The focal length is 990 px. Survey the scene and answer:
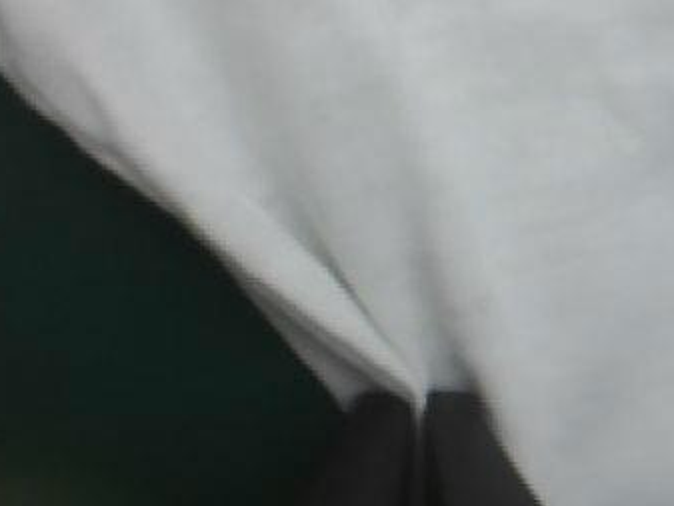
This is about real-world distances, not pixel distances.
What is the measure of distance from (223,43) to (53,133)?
22 mm

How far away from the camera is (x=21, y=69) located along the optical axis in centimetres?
11.2

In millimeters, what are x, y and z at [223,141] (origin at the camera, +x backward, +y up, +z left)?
(-115, 13, 13)

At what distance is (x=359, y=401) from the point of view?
0.114 metres

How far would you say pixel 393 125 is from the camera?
114 millimetres

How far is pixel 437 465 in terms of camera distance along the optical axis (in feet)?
0.323

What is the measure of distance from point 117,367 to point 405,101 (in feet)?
0.148

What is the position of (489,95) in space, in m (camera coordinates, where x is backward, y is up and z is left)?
(-0.116, 0.019, -0.018)

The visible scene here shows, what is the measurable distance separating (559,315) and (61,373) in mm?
58

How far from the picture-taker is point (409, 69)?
0.114m

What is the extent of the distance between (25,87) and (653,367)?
0.264 feet

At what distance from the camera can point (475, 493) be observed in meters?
0.092

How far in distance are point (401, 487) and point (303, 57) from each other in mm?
49

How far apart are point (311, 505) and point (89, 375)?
37 mm

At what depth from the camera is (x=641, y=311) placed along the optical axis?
0.119m

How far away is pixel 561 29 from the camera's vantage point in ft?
0.381

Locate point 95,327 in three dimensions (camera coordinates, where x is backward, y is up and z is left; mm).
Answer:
(-116, -8, 27)

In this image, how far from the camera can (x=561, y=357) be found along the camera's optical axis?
0.118 meters
